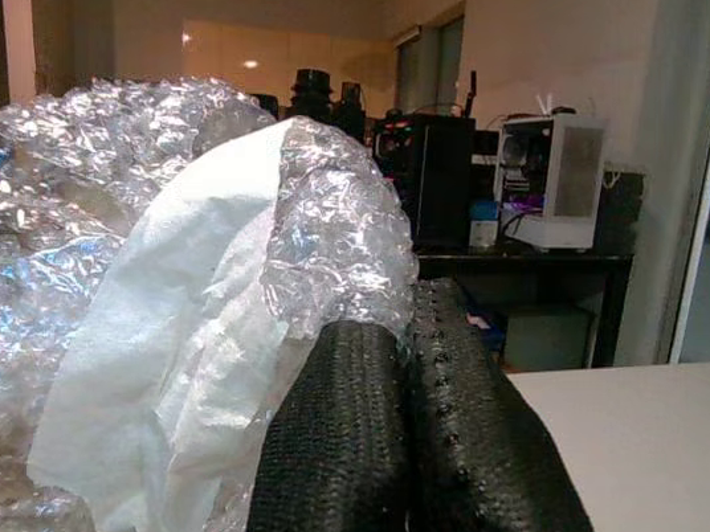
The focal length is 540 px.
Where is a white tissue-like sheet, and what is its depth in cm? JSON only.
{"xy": [167, 369], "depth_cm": 11.2}
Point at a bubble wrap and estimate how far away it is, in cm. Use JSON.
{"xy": [64, 171], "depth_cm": 12.7}
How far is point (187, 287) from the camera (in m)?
0.114
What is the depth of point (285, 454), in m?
0.061
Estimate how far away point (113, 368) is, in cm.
11.2
